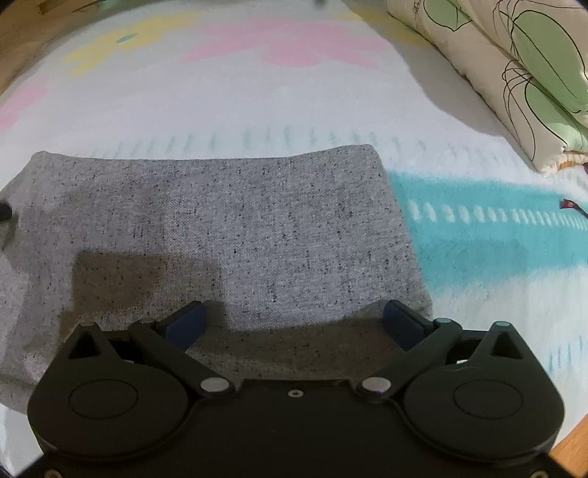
Could you figure out which of the spot at pixel column 207, row 125 and the spot at pixel column 284, row 31 is farther away?
A. the spot at pixel column 207, row 125 B. the spot at pixel column 284, row 31
B. the spot at pixel column 284, row 31
Is it the spot at pixel column 490, row 145 or the spot at pixel column 436, row 269 that's closer to the camera?
A. the spot at pixel column 436, row 269 B. the spot at pixel column 490, row 145
A. the spot at pixel column 436, row 269
Using depth, how far is the spot at pixel column 436, row 269 from the spot at pixel column 227, row 97?
A. 52.9 cm B. 25.7 cm C. 108.6 cm
B. 25.7 cm
camera to the spot at pixel column 312, row 75 distance pls
A. 28.2 cm B. 16.5 cm
A. 28.2 cm
How far is the spot at pixel column 227, row 97 from where the picture was taken?
A. 14.1 cm B. 45.9 cm C. 7.8 cm D. 25.5 cm
D. 25.5 cm
